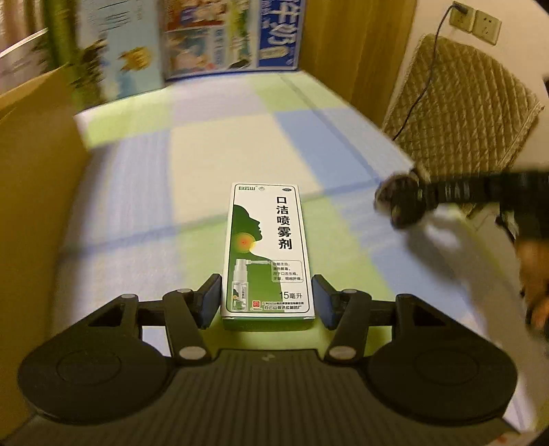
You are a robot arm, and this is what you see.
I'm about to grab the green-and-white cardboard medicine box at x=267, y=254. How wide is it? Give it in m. 0.054m or so.
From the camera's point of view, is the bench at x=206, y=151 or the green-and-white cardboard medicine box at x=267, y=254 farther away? That would be the bench.
